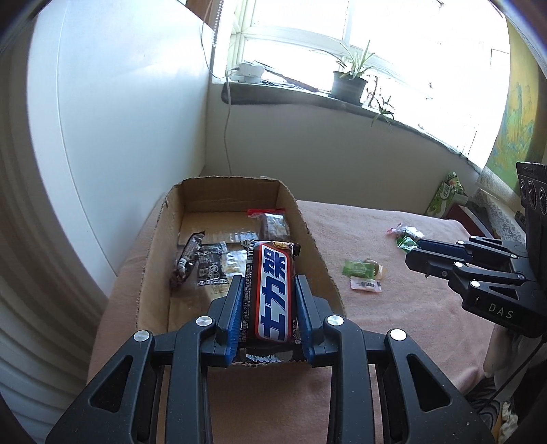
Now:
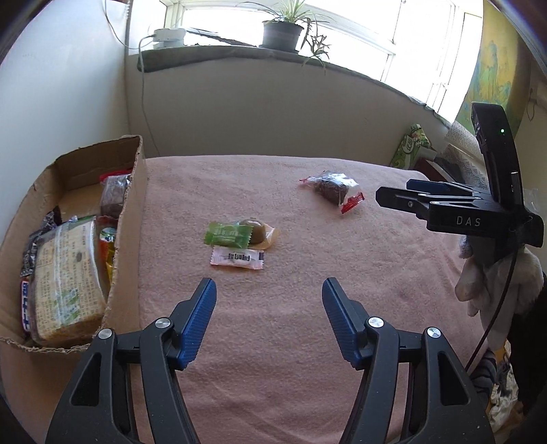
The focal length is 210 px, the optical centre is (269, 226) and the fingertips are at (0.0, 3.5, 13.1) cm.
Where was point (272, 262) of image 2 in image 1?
[384, 288]
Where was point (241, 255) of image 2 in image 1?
[369, 283]
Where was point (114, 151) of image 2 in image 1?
[250, 188]
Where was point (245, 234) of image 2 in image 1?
[371, 269]
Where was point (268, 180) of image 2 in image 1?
[366, 229]
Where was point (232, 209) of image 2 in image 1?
[352, 250]
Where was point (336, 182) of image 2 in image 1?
[412, 234]
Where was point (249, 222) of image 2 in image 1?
[369, 261]
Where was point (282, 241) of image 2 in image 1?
[386, 275]
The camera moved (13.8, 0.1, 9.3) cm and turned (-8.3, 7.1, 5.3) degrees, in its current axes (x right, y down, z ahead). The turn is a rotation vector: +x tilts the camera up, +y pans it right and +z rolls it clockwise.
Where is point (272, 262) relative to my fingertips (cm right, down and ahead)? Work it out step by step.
Same point in image 1: (384, 288)
Lens distortion: too large to triangulate
Estimated depth ≈ 20.1 cm
Right of the camera = (x - centre x) × depth / focal length = (272 - 269) × 20.1 / 210 = 0.3 cm
Down from the camera = (y - centre y) × depth / focal length = (262 - 226) × 20.1 / 210 = 3.4 cm
Offset = (right, down, depth) - fingertips = (0.3, 3.4, 20.1) - (0.0, 3.5, 13.1) = (0.3, -0.1, 7.0) cm
Between the fingers? no
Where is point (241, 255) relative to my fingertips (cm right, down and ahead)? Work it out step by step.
Same point in image 1: (369, 283)
Lens distortion: too large to triangulate
Estimated depth ≈ 19.4 cm
Right of the camera = (x - centre x) × depth / focal length = (241 - 269) × 19.4 / 210 = -2.6 cm
Down from the camera = (y - centre y) × depth / focal length = (255 - 226) × 19.4 / 210 = 2.7 cm
Offset = (right, down, depth) - fingertips = (-2.6, 2.7, 19.4) - (0.0, 3.5, 13.1) = (-2.6, -0.8, 6.3) cm
Between the fingers? no
